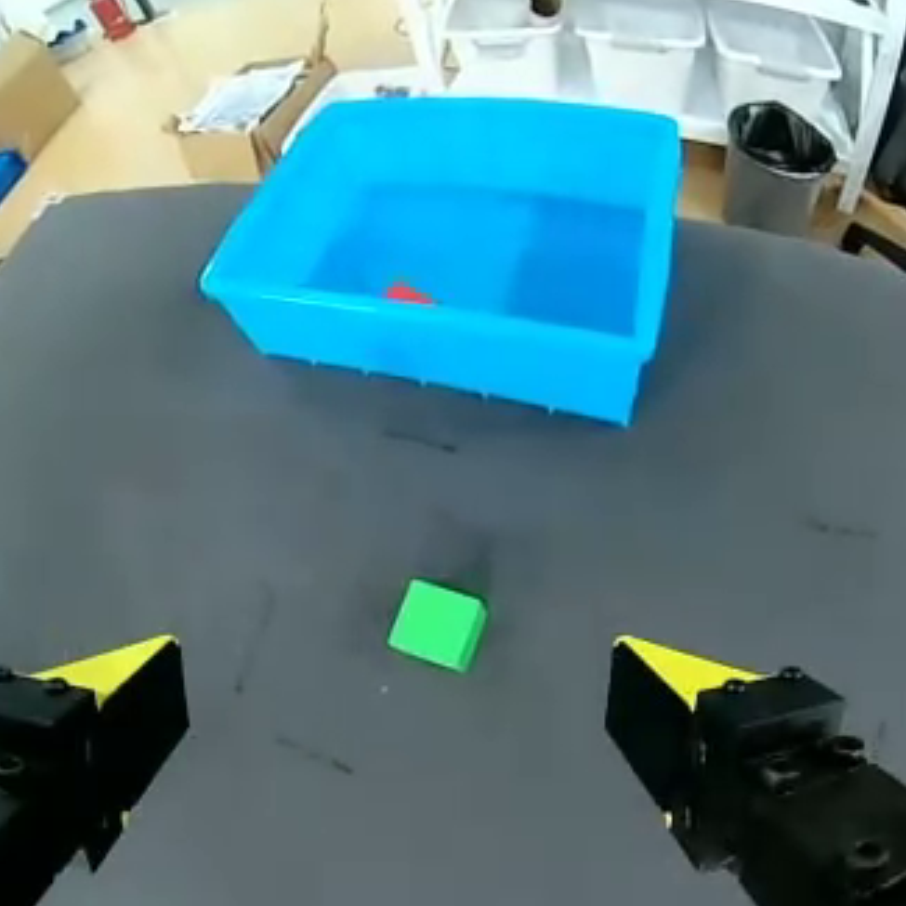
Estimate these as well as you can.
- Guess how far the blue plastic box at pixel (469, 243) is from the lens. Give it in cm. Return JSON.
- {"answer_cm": 34.4}
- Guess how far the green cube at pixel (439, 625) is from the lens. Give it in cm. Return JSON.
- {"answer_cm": 22.4}
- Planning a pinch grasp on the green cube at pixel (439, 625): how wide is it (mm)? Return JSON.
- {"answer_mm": 32}
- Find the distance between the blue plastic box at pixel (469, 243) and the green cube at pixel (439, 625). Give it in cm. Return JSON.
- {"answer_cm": 22.8}
